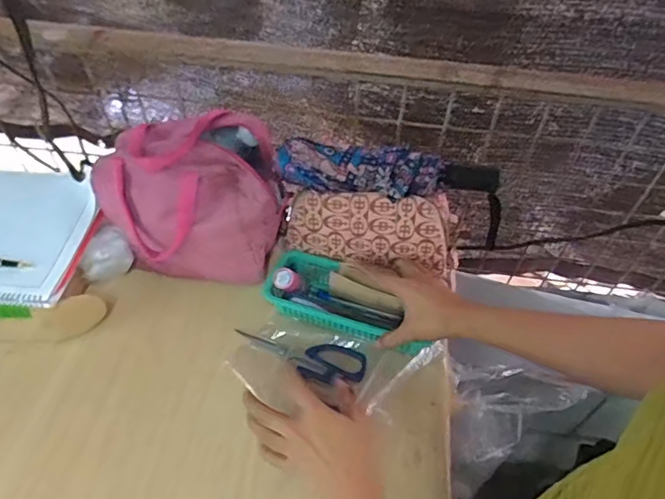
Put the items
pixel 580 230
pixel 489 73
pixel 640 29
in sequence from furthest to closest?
pixel 580 230, pixel 640 29, pixel 489 73

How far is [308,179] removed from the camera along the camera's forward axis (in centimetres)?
61.0

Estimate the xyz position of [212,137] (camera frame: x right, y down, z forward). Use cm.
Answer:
(-15.4, -14.3, 63.2)

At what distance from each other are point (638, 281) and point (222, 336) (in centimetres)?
81.0

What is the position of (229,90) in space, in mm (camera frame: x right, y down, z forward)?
(-216, -335, 1044)

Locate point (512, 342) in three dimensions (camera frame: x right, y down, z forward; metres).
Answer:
(0.196, 0.101, 0.540)

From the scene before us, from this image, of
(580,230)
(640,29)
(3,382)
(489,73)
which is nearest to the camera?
(489,73)

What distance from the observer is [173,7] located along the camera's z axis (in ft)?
3.30

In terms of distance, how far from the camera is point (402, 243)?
26.38 inches

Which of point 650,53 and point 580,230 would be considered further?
point 580,230

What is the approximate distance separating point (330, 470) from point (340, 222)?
1.019 feet

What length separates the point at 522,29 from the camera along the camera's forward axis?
883 mm

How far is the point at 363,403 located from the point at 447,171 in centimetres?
31.4

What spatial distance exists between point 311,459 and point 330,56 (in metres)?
0.44

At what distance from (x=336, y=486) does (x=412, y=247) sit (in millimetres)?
320

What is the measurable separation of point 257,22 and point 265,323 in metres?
0.63

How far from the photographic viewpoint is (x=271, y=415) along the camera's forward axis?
0.54m

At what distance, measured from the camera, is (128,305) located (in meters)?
0.71

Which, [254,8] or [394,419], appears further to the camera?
[254,8]

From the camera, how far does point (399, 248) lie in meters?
0.68

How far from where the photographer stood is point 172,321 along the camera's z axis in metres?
0.69

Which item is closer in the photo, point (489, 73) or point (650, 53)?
point (489, 73)

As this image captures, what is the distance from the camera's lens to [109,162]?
0.66m
